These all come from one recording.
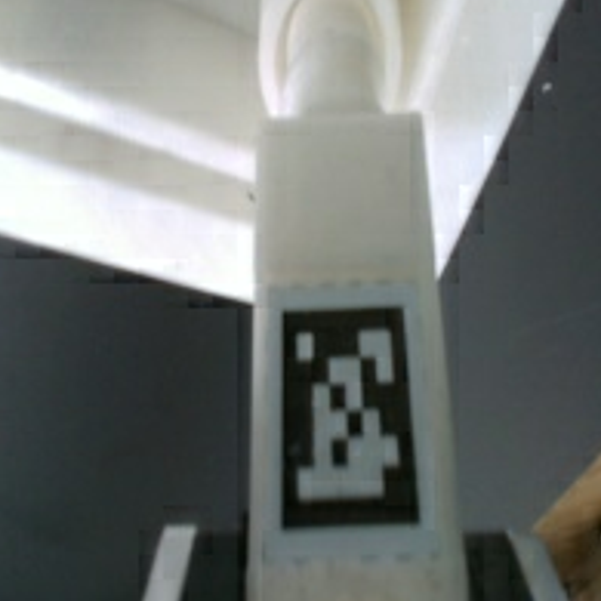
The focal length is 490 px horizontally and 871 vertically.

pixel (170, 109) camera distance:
13.0 centimetres
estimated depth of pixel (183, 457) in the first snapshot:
26.5 centimetres
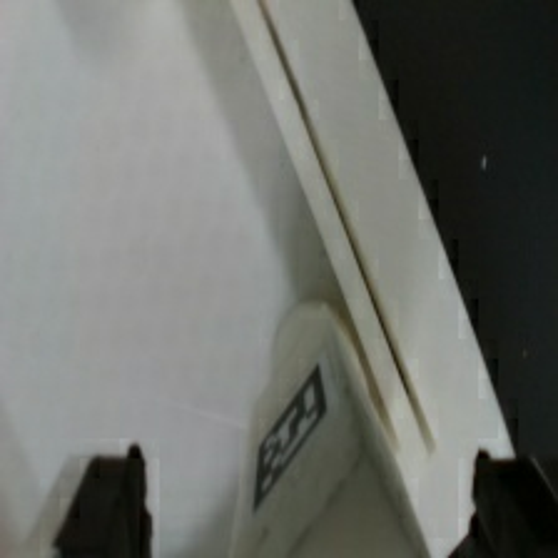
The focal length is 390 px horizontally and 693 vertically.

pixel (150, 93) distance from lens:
14.0 centimetres
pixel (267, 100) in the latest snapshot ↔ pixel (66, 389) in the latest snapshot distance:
9.8 centimetres
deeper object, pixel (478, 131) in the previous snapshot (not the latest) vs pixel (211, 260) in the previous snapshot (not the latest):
Pixel (211, 260) in the previous snapshot (not the latest)
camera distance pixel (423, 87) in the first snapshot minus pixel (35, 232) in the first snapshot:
-2.1 centimetres
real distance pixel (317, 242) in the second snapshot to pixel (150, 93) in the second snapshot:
6.7 centimetres
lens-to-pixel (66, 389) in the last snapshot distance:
15.0 centimetres
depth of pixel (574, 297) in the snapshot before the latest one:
20.0 centimetres
